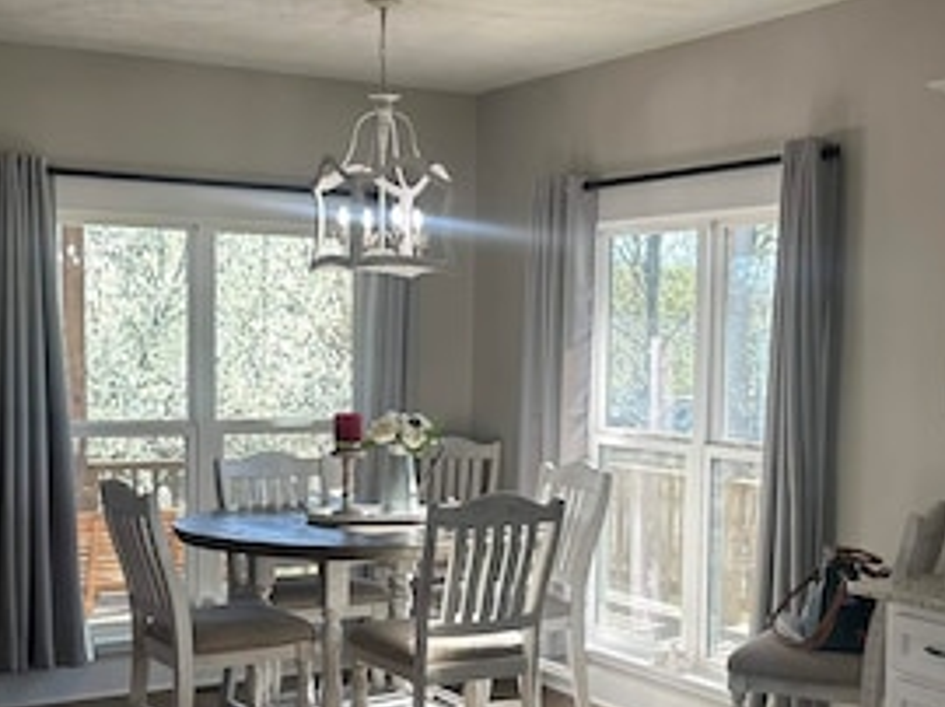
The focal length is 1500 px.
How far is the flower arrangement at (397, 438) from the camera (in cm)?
505.5
